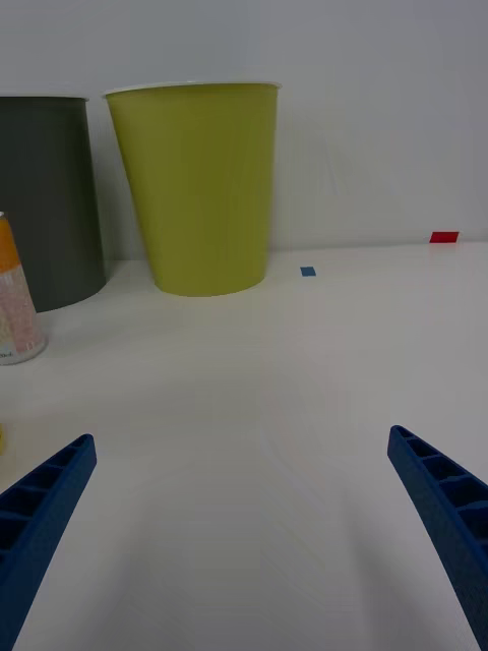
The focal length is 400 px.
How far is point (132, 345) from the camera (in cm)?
39.9
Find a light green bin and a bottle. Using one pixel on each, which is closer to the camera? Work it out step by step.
Light green bin: pixel (200, 179), depth ~ 43.1 cm
Bottle: pixel (19, 331), depth ~ 36.7 cm
Depths: 36.7 < 43.1
Answer: bottle
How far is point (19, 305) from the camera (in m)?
0.361
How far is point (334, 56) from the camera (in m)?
0.540
